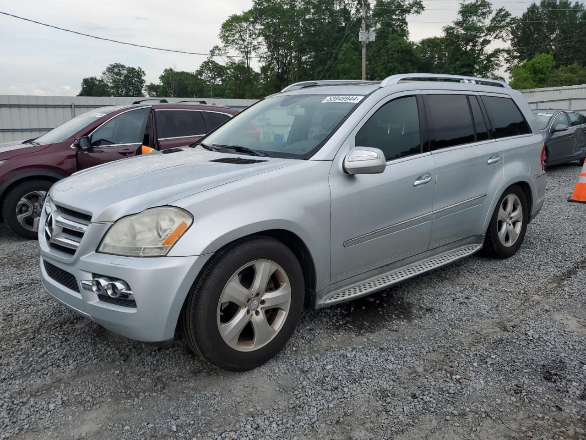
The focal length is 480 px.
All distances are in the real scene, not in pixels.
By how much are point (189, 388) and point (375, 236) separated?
160 centimetres

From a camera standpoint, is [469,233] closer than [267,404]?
No

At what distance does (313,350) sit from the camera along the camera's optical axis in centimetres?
314

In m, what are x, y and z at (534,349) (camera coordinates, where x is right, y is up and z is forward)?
(1.59, -0.85, 3.15)

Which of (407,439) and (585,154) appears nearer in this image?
(407,439)

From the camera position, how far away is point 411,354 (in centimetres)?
308

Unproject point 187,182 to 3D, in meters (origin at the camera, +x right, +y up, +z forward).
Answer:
(-0.62, 0.22, 2.80)

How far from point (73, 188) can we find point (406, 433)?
243cm

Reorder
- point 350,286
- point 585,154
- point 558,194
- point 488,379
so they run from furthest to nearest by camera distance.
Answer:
1. point 585,154
2. point 558,194
3. point 350,286
4. point 488,379

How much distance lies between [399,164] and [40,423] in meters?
2.79

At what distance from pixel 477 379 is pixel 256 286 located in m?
1.40

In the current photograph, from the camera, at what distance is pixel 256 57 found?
64000mm

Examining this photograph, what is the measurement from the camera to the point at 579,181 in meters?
8.05

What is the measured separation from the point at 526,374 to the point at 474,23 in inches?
2211

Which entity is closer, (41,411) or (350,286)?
(41,411)

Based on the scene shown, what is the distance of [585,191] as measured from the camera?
7.89 metres

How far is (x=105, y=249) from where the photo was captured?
8.36ft

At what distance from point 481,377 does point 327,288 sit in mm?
1077

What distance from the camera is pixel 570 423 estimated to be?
2395 mm

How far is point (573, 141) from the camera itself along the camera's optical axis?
11516mm

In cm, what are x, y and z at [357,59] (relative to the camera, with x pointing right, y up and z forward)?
(720, 1792, 5334)

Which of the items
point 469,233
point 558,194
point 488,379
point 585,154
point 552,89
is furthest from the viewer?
point 552,89

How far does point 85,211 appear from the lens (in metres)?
2.66
